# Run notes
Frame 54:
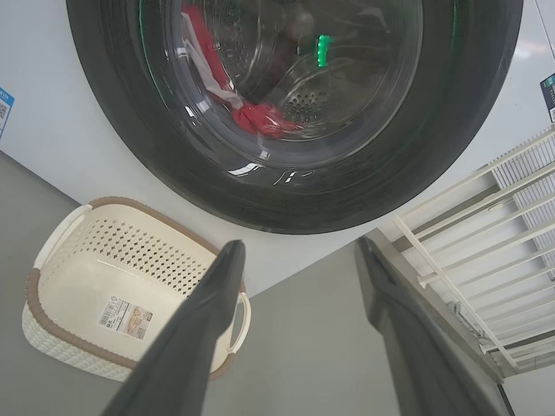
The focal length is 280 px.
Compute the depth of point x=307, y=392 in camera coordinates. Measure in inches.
26.3in
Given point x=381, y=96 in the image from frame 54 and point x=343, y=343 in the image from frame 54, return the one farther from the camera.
point x=343, y=343 in the image from frame 54
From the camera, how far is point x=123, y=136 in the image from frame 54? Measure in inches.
14.8in
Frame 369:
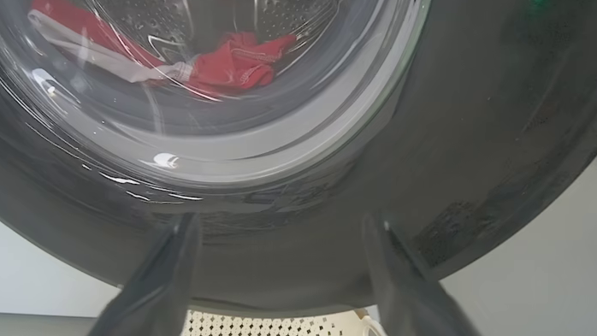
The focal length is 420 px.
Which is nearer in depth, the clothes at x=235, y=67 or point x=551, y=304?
the clothes at x=235, y=67
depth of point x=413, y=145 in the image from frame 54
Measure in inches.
13.1in
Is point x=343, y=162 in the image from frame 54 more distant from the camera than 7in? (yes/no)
yes
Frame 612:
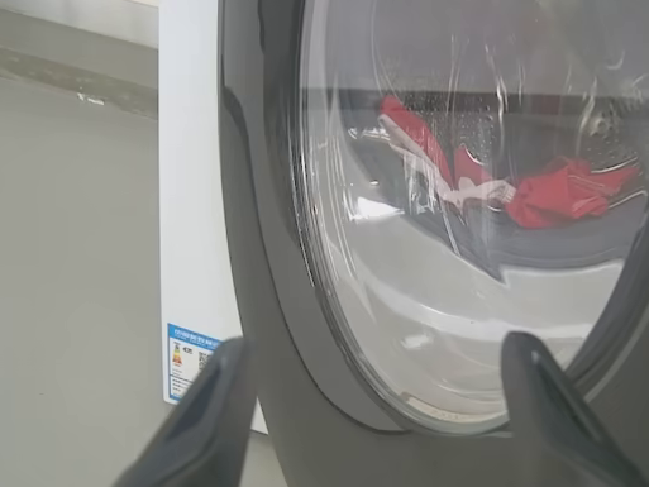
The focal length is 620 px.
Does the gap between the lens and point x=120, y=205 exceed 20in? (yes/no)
yes
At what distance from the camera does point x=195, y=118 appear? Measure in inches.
19.6in
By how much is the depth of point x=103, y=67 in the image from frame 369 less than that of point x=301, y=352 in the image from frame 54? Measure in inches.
14.8in
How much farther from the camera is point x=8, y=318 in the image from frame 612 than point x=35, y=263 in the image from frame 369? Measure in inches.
13.9in
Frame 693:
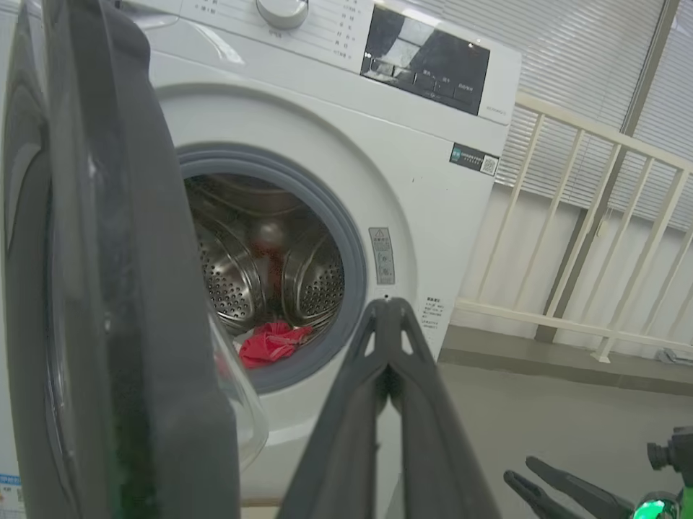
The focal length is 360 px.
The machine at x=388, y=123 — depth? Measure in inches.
15.9in
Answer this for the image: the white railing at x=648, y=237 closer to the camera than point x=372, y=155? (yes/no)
no
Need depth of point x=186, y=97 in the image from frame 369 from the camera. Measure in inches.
14.6in
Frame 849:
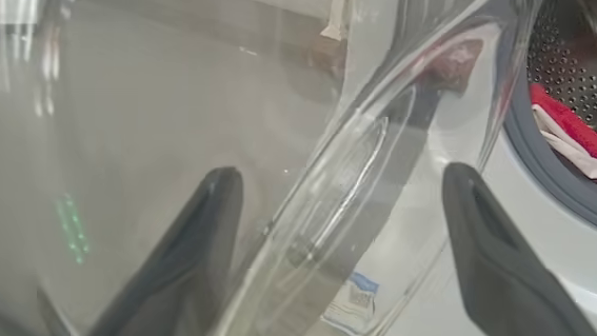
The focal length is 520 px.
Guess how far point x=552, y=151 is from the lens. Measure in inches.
17.4in
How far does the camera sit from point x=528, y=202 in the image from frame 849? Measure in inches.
18.3in
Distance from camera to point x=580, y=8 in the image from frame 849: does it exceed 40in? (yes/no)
no
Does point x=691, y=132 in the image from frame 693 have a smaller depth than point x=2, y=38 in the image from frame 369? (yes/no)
no
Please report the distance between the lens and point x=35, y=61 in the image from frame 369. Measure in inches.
12.4in
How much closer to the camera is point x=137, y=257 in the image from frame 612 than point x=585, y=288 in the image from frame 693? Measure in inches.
17.7in
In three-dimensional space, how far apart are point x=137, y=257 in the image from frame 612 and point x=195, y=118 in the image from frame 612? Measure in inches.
18.2in
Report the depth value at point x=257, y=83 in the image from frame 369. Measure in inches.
14.5in
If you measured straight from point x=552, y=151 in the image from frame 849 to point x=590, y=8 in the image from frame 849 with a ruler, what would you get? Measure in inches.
10.5in
